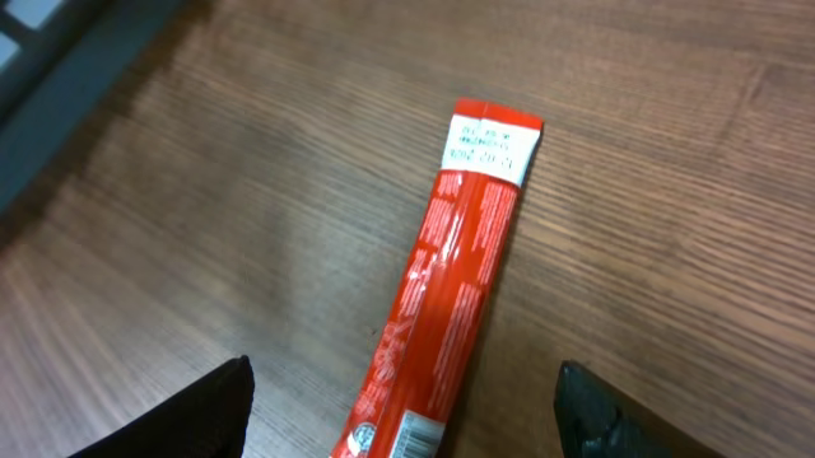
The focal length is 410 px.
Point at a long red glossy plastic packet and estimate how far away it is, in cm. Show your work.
Position in the image: (400, 414)
Edges: (403, 276), (483, 305)
Size in pixels = √((483 - 403)² + (305 - 276)²) = 85 px
Actual size ≈ 2.8 cm
Depth = focal length · actual size / size in pixels = 410 · 2.8 / 85 = 13.5 cm
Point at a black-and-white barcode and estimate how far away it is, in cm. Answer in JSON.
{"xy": [420, 433], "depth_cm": 12.2}
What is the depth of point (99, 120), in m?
0.24
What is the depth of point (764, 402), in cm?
11.1
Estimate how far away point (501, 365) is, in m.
0.13
